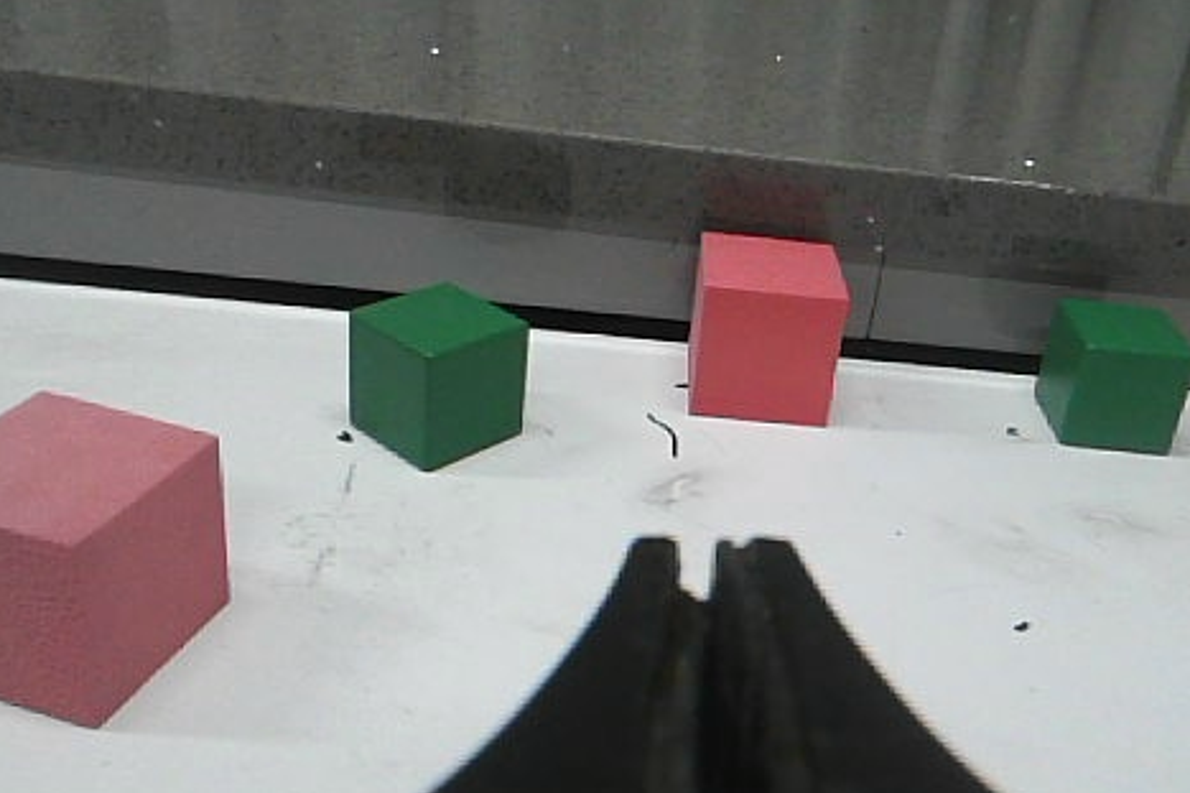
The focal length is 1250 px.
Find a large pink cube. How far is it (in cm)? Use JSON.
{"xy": [64, 552], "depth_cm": 31.1}
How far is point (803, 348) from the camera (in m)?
0.515
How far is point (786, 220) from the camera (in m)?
0.567
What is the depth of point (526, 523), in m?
0.443
